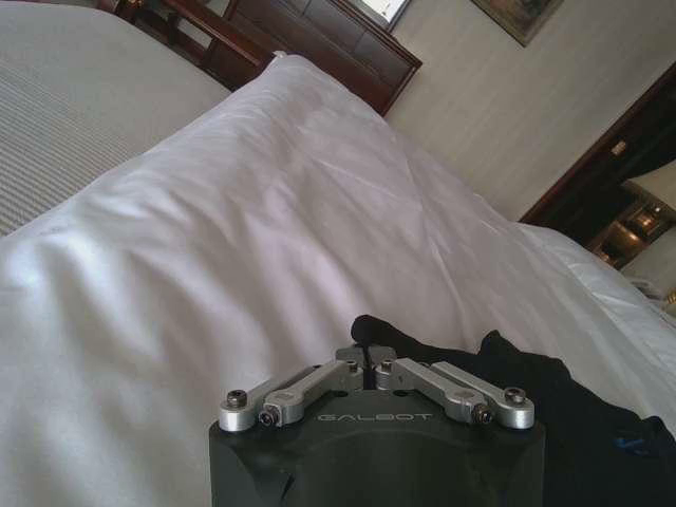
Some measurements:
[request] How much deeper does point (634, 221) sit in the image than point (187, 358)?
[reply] ~204.4cm
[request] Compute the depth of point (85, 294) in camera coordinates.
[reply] ~18.5cm
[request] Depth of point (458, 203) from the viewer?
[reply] ~89.9cm
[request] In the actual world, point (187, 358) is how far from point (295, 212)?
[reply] ~20.2cm
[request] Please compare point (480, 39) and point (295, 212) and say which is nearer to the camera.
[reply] Point (295, 212)
